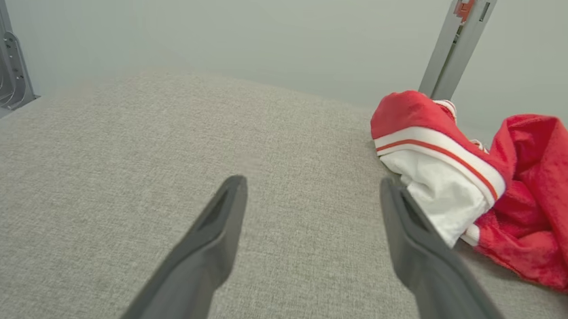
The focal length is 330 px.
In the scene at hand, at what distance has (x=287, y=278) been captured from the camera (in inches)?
7.92

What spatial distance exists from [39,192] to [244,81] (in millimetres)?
280

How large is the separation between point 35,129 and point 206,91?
0.17 meters

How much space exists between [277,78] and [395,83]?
10.24 inches

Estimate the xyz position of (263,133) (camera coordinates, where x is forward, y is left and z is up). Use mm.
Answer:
(332, 20, 26)

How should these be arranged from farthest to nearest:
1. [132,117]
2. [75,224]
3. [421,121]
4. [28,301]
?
[132,117]
[421,121]
[75,224]
[28,301]

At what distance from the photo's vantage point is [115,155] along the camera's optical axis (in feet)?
0.92

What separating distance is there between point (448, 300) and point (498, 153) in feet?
0.70

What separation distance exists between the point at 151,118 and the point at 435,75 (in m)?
0.59

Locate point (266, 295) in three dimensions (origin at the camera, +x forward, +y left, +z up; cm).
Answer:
(19.2, 1.0, -7.9)

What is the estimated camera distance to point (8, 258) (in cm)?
19.3

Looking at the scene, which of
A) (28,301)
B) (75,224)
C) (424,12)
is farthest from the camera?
(424,12)

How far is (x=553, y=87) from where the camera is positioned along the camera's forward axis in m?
0.65

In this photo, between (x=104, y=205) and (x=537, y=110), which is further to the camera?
(x=537, y=110)

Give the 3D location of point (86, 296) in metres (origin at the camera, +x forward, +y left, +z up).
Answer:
(0.181, 0.107, -0.075)

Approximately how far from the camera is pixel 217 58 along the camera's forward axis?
29.85 inches

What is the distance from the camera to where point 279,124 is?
35.1 centimetres

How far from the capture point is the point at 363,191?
0.28m

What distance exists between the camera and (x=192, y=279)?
0.07 metres

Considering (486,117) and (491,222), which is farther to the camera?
(486,117)

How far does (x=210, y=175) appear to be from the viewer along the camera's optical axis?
0.883 ft

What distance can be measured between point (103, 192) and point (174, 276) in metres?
0.20

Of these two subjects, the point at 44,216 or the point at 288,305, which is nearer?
the point at 288,305
